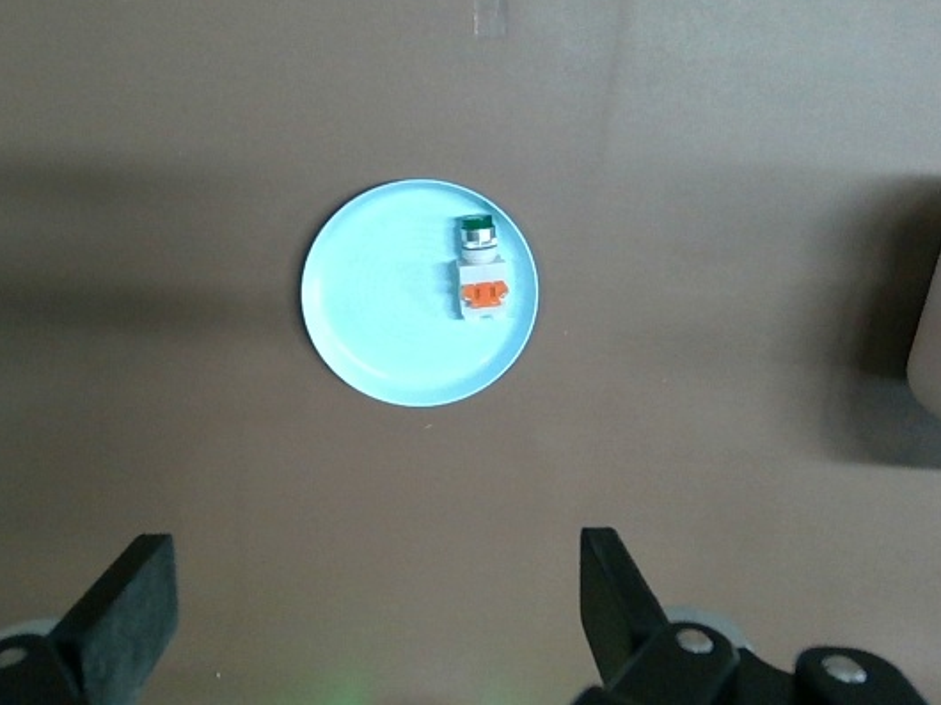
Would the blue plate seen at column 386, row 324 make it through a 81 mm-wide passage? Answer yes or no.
No.
